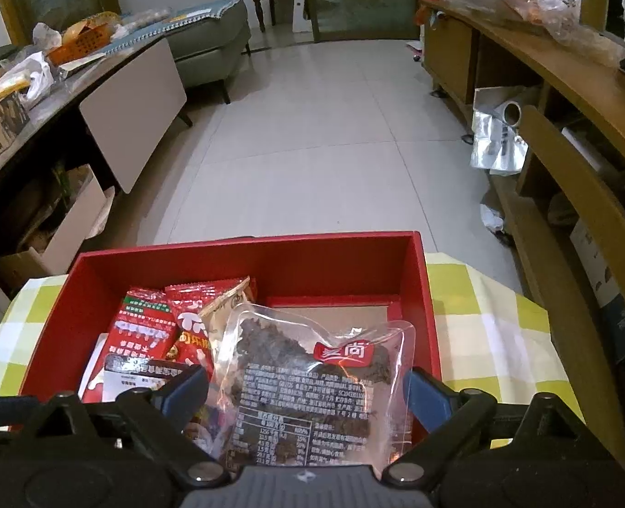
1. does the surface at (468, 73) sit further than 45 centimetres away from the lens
Yes.
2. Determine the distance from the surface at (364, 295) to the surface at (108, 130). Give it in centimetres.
72.1 centimetres.
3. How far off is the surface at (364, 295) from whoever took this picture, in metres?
0.265 metres.
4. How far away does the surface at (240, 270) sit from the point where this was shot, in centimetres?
25.2 centimetres.
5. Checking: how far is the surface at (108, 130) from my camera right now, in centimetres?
65.5 centimetres.
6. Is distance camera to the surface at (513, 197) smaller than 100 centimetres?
Yes.
